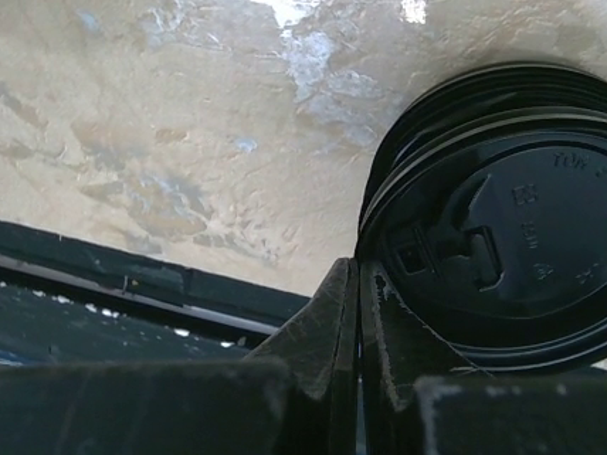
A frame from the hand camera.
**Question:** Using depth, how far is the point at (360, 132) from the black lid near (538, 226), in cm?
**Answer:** 7.1 cm

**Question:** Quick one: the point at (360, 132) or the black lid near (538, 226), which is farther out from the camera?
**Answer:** the point at (360, 132)

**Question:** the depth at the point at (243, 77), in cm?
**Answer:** 19.9 cm

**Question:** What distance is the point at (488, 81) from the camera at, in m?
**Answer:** 0.161 m

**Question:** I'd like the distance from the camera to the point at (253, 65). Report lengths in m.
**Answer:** 0.195 m

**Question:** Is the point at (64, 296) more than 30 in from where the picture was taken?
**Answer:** no

